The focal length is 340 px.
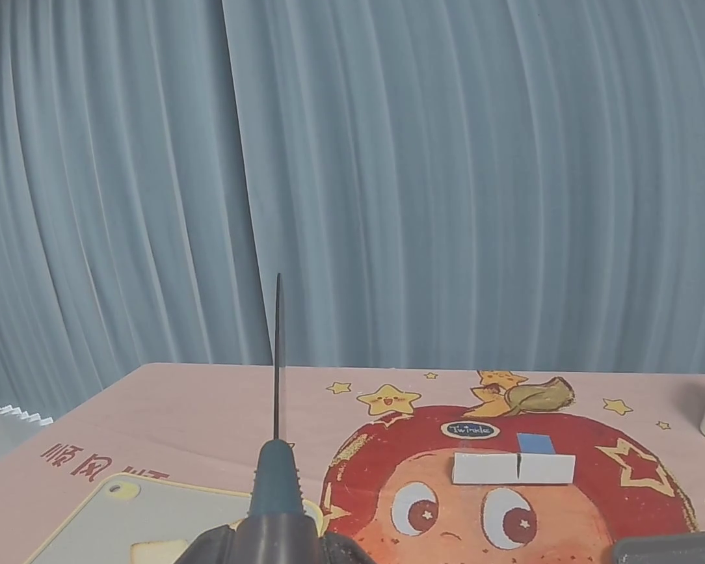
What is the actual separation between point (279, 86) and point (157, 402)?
92.0 cm

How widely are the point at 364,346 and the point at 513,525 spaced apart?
86.6 centimetres

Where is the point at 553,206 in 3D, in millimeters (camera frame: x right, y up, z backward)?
(522, 212, -855)

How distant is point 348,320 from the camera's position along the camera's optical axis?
1.05 metres

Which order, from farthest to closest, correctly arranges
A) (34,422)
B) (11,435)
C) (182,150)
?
1. (34,422)
2. (11,435)
3. (182,150)

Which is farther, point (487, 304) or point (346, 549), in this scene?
point (487, 304)

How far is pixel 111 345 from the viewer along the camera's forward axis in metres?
1.29

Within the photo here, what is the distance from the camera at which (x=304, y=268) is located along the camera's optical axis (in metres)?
1.04

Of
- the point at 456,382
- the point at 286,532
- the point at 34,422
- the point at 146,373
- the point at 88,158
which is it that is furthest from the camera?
the point at 34,422

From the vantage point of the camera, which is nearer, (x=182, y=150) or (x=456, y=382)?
(x=456, y=382)

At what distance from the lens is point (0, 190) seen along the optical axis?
119.5cm

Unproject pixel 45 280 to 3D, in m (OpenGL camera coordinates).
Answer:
(-1.512, 0.093, -1.280)

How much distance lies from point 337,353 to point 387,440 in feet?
2.31

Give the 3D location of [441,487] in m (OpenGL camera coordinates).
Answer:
(0.090, -0.184, -0.277)

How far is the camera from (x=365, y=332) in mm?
1078

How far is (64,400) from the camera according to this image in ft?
4.81

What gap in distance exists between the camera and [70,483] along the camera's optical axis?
25.5cm

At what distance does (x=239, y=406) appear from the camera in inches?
17.14

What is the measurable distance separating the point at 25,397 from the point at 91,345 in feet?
3.66

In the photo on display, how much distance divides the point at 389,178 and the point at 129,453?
868mm

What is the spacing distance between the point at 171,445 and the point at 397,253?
0.77m

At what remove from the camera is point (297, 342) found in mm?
1082

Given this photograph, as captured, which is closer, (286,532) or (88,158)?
(286,532)
